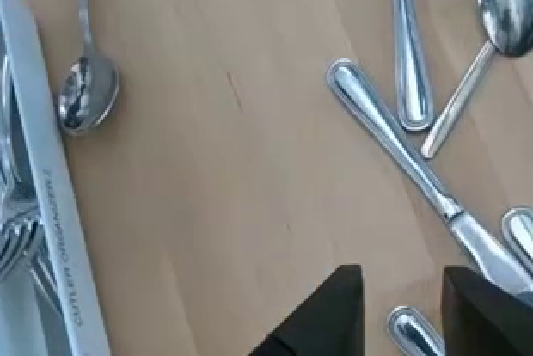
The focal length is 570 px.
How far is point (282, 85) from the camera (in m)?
0.33
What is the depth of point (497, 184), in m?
0.30
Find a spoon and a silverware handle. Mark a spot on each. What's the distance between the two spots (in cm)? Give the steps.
Spoon: at (88, 93), depth ≈ 33.6 cm
Silverware handle: at (348, 83), depth ≈ 32.3 cm
Offset across the image ≈ 15.6 cm
Depth offset = 33.6 - 32.3 = 1.3 cm
Total distance = √(offset across the image² + depth offset²) = √(15.6² + 1.3²) = 15.7 cm
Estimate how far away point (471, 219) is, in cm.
30.0
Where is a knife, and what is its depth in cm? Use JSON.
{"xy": [413, 81], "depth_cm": 31.7}
